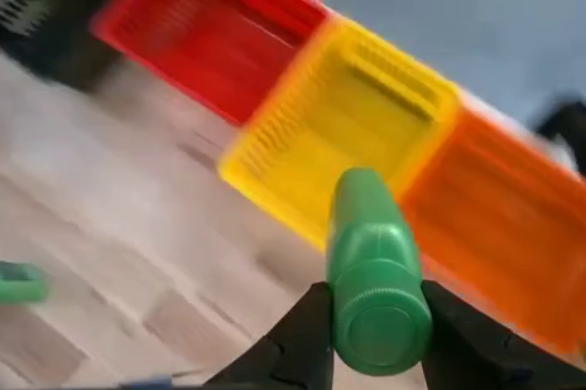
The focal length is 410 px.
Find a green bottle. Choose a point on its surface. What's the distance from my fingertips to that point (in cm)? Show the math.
Where the fingertips would meet: pixel (381, 296), depth ≈ 10.9 cm
Green bottle: pixel (373, 280), depth ≈ 8.9 cm
Ahead = object depth − fingertip depth = 8.9 − 10.9 = -2.0 cm
Right of the fingertips ≈ -0.4 cm
Down from the fingertips ≈ -0.7 cm
Total distance = √(ahead² + right² + down²) = √((-2.0)² + (-0.4)² + (-0.7)²) = 2.2 cm
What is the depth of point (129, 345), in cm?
32.4
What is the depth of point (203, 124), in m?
0.352
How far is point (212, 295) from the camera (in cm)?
32.8
